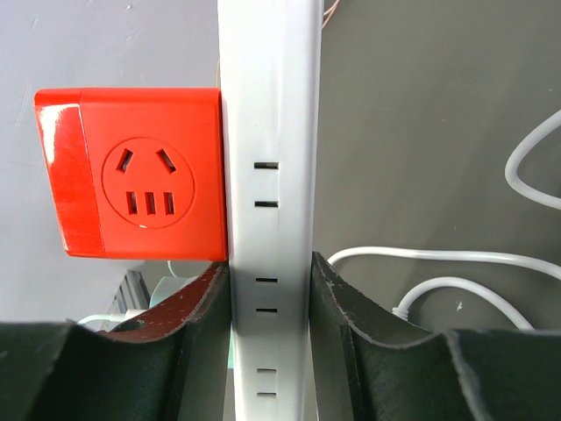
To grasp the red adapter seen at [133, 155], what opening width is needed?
It's about 6.0cm across.
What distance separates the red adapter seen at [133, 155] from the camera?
Around 11.3cm.
